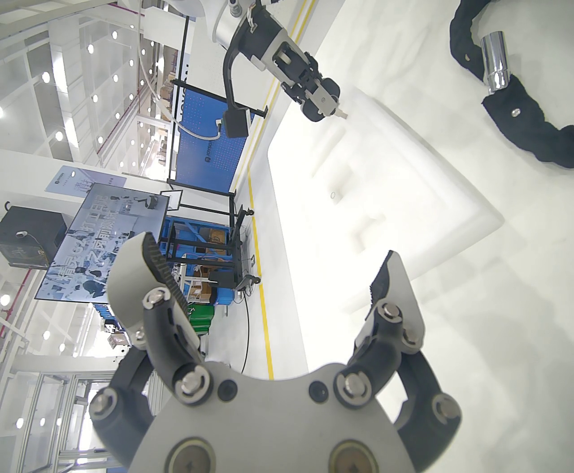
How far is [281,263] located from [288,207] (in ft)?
4.612

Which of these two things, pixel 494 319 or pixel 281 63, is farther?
pixel 281 63

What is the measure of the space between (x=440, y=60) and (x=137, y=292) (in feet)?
1.253

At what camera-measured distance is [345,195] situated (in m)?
0.301

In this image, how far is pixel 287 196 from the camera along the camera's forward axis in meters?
0.540

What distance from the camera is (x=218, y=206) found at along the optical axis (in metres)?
3.708

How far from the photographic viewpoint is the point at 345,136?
1.064 feet

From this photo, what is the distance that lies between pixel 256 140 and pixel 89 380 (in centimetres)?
456.7

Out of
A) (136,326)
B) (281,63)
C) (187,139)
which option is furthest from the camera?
(187,139)

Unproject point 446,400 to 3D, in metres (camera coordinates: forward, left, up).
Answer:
(0.063, -0.054, -0.050)

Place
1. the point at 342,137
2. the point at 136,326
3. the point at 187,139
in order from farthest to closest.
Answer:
the point at 187,139, the point at 342,137, the point at 136,326

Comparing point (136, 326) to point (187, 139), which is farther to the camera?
point (187, 139)

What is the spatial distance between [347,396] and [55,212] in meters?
3.704

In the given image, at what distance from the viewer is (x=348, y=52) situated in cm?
41.1

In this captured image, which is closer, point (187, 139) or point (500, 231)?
point (500, 231)

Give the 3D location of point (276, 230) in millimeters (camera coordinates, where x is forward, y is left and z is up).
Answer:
(2111, -16, 104)

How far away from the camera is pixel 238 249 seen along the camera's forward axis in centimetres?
282.5

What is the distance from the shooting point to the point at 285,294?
1759mm

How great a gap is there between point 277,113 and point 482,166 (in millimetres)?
2769

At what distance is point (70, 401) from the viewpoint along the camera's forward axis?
10.106ft

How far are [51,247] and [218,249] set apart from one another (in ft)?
6.436

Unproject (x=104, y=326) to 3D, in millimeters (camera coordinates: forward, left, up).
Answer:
(4551, 3766, -1891)

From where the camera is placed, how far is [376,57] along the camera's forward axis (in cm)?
33.9
